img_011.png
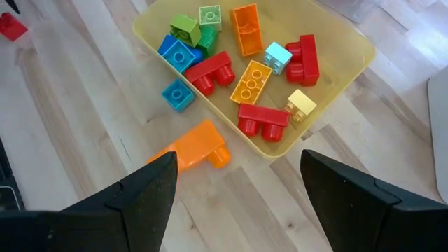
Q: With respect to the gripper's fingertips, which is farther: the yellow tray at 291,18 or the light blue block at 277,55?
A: The yellow tray.
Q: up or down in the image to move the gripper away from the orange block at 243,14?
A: Down.
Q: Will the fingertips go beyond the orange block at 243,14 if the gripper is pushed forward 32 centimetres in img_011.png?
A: Yes.
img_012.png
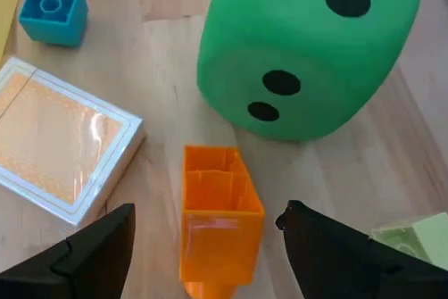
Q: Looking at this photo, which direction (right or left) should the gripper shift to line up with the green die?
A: Right.
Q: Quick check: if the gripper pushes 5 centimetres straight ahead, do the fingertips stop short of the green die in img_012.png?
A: No.
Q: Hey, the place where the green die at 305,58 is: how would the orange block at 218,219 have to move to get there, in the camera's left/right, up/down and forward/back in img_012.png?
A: Right by 3.4 centimetres, up by 6.1 centimetres, forward by 0.3 centimetres.
